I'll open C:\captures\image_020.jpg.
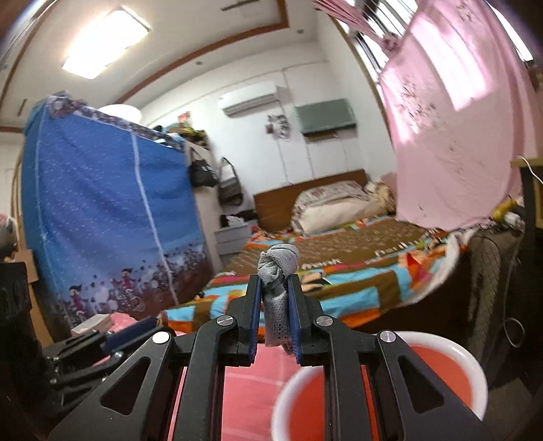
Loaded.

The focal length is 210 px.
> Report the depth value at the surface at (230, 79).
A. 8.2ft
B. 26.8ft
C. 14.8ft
A.
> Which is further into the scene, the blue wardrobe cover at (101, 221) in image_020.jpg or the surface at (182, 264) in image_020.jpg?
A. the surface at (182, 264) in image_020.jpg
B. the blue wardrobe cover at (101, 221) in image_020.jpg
A.
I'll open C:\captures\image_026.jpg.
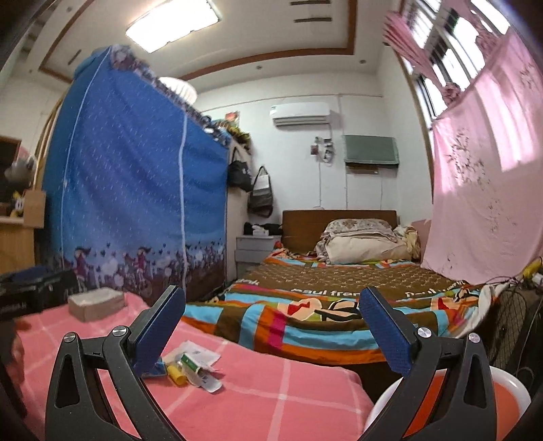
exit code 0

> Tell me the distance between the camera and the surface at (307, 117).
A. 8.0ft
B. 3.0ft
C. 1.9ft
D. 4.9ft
A.
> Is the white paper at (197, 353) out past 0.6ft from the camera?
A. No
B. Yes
B.
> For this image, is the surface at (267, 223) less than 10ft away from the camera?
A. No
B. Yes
B.
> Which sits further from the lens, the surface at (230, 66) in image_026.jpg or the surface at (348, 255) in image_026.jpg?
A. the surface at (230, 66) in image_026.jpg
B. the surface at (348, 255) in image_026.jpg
A.
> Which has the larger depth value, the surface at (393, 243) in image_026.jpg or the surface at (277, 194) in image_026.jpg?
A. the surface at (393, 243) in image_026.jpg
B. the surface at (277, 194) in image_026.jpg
B.
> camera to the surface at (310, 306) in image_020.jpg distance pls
0.3ft
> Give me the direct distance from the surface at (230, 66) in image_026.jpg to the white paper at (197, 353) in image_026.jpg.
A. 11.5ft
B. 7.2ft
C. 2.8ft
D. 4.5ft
A.
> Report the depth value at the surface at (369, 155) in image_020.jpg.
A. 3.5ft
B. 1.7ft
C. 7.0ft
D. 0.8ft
C.
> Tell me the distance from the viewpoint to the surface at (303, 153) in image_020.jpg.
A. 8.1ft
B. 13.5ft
A.
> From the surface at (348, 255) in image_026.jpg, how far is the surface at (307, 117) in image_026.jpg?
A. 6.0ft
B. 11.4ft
A.
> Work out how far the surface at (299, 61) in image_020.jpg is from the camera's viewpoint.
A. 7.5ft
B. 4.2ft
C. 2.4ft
A.
